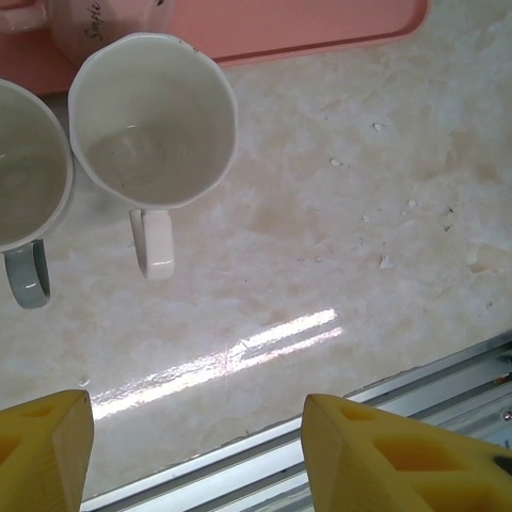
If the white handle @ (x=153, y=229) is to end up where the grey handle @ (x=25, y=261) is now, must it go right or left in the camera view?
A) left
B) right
A) left

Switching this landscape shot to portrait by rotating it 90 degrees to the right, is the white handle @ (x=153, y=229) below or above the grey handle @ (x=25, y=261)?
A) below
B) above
A) below

